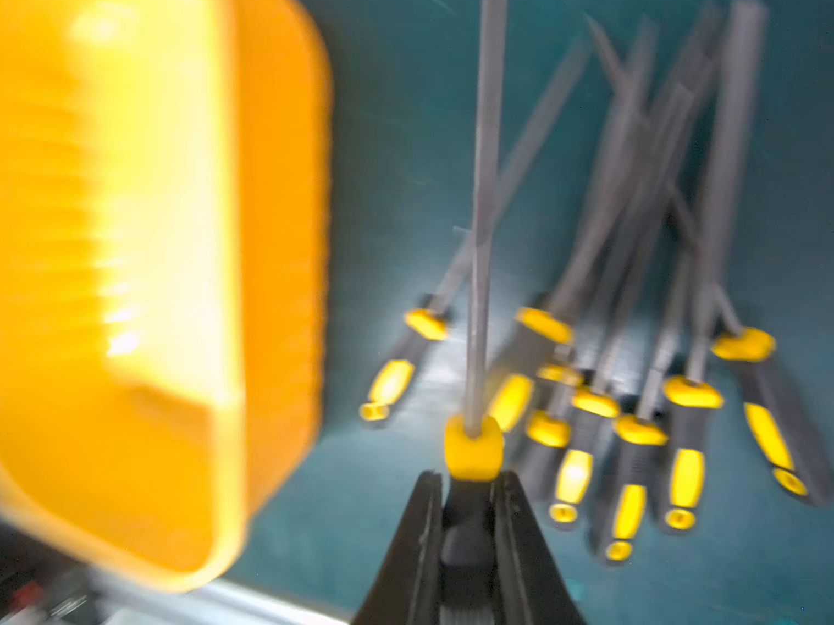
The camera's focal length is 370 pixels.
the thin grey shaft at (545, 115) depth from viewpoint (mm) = 147
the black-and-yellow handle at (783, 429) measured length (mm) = 68
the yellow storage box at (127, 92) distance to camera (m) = 0.197
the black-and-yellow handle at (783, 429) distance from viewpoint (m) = 0.133
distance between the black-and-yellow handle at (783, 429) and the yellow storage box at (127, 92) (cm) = 33.2
